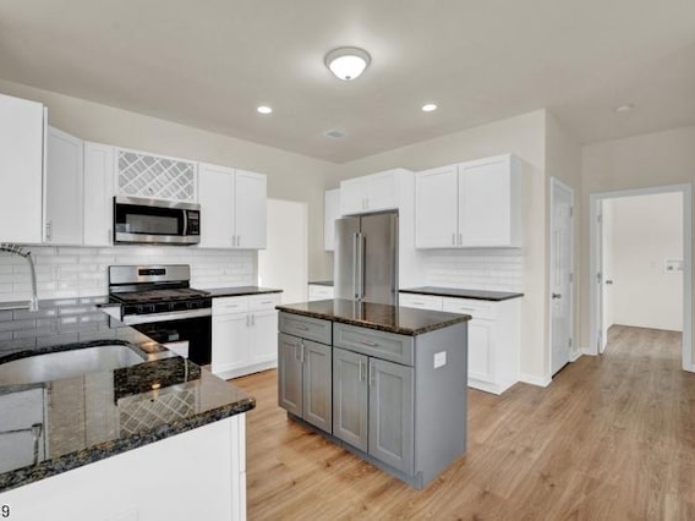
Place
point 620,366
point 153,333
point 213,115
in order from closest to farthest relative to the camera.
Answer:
1. point 153,333
2. point 213,115
3. point 620,366

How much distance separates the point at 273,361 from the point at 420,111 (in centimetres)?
313

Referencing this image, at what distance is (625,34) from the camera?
253cm

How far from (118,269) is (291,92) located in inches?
93.0

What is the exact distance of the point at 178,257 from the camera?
3.97 m

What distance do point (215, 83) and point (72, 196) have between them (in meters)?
1.54

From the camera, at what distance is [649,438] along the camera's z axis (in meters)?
2.73

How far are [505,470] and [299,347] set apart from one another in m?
1.52

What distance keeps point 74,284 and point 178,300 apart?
970mm

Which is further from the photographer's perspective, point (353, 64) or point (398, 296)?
point (398, 296)

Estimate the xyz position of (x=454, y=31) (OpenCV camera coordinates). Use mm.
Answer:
(695, -1498, 2443)

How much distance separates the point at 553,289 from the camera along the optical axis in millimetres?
4057

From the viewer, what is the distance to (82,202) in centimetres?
312

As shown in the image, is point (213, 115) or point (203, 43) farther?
point (213, 115)

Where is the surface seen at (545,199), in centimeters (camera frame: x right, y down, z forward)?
(200, -61, 382)

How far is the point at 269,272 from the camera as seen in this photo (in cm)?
580

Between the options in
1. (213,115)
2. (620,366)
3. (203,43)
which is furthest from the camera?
(620,366)

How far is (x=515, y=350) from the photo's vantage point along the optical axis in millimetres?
3900

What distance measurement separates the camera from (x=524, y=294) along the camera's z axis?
12.9 feet

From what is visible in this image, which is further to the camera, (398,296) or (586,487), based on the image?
(398,296)

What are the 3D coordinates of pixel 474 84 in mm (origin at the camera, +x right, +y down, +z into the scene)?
(1084, -1510, 3224)

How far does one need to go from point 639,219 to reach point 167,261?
7742 mm

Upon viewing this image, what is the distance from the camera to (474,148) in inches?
170
